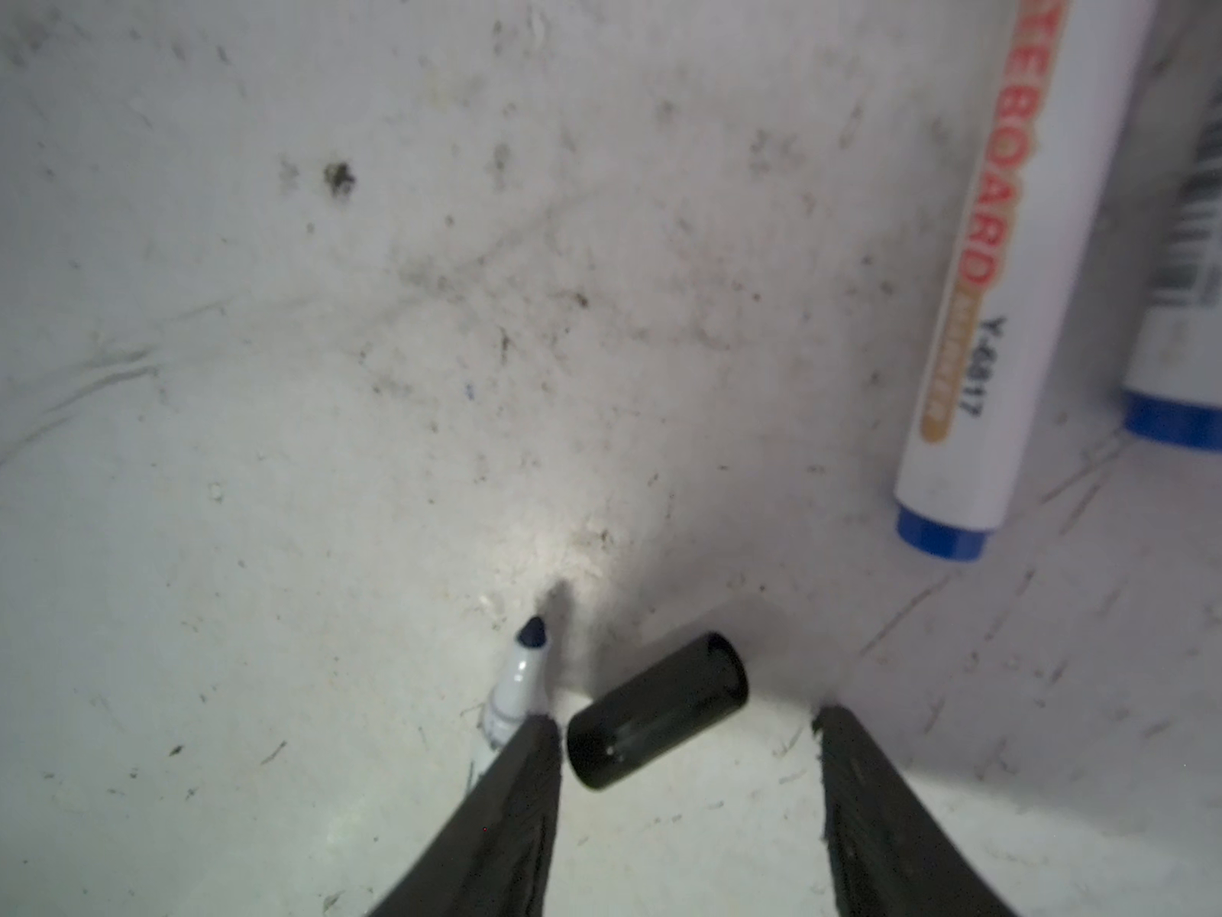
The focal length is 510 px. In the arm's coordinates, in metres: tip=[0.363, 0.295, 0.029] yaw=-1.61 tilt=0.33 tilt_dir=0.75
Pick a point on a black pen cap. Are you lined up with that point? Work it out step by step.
Black pen cap: pixel (688, 692)
Going straight down, the gripper lands at: (677, 738)
Error right in the image ≈ 0.003 m
Error up in the image ≈ 0.011 m
Image right, in the arm's axes = (cos(yaw), sin(yaw)) = (cos(-1.61), sin(-1.61)) = (-0.039, -0.999)
Image up, in the arm's axes = (-sin(yaw), cos(yaw)) = (0.999, -0.039)
Move = error right × image right + error up × image up = 0.003 × (-0.039, -0.999) + 0.011 × (0.999, -0.039) = (0.011, -0.003) m
Target = tip + move = (0.363, 0.295) + (0.011, -0.003) = (0.374, 0.292) m
Length of the move = √(0.011² + (-0.003)²) = 0.011 m
Lined up (within 0.02 m)? 0.011 < 0.02, so yes
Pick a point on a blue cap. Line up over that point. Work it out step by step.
Blue cap: pixel (1203, 428)
Going straight down, the gripper lands at: (677, 738)
Error right in the image ≈ 0.066 m
Error up in the image ≈ 0.059 m
Image right, in the arm's axes = (cos(yaw), sin(yaw)) = (cos(-1.61), sin(-1.61)) = (-0.039, -0.999)
Image up, in the arm's axes = (-sin(yaw), cos(yaw)) = (0.999, -0.039)
Move = error right × image right + error up × image up = 0.066 × (-0.039, -0.999) + 0.059 × (0.999, -0.039) = (0.056, -0.068) m
Target = tip + move = (0.363, 0.295) + (0.056, -0.068) = (0.419, 0.227) m
Length of the move = √(0.056² + (-0.068)²) = 0.088 m
Lined up to begin with (within 0.02 m)? 0.088 ≥ 0.02, so no
